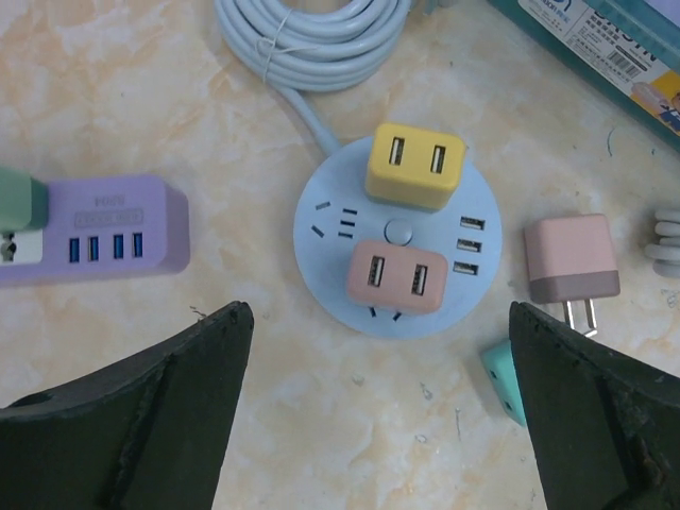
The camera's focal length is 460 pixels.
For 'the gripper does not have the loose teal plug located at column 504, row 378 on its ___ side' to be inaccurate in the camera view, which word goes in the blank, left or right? right
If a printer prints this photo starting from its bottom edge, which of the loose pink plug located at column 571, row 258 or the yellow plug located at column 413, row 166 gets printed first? the loose pink plug
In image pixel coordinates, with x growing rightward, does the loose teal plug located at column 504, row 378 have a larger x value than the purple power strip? yes
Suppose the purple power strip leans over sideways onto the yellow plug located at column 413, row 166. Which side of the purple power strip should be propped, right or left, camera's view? right
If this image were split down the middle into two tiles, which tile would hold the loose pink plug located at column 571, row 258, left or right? right
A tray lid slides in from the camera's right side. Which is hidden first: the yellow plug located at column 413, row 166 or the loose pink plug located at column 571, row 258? the loose pink plug
